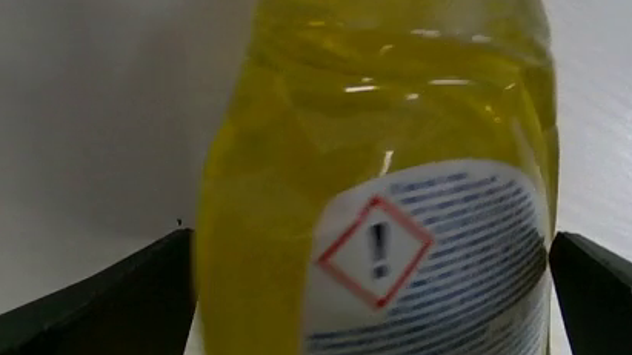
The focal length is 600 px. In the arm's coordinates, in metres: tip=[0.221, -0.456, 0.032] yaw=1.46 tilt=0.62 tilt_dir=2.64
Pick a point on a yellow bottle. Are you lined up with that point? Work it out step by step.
Yellow bottle: pixel (386, 258)
Going straight down, the gripper lands at: (380, 249)
Error right in the picture ≈ -0.010 m
Error up in the picture ≈ 0.018 m
Picture right, in the arm's axes = (cos(yaw), sin(yaw)) = (cos(1.46), sin(1.46)) = (0.111, 0.994)
Picture up, in the arm's axes = (-sin(yaw), cos(yaw)) = (-0.994, 0.111)
Move = error right * picture right + error up * picture up = -0.010 * (0.111, 0.994) + 0.018 * (-0.994, 0.111) = (-0.019, -0.008) m
New position = tip + move = (0.221, -0.456) + (-0.019, -0.008) = (0.202, -0.464) m
Length of the move = sqrt((-0.019)^2 + (-0.008)^2) = 0.021 m
Lined up (within 0.02 m)? 0.021 >= 0.02, so no
